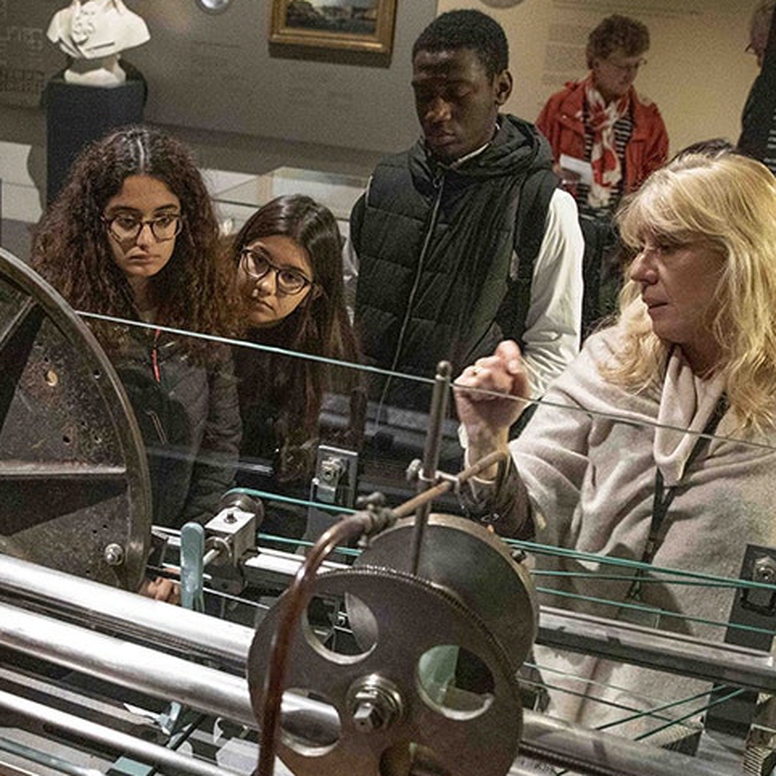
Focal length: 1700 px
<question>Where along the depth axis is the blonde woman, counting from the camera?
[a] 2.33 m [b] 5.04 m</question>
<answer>a</answer>
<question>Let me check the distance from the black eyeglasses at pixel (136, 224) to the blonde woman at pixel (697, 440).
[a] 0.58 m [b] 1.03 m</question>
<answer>b</answer>
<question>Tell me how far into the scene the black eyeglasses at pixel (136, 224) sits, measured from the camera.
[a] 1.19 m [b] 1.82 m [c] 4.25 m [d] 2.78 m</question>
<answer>d</answer>
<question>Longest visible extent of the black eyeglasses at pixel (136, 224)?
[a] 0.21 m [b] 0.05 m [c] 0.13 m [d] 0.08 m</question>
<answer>c</answer>
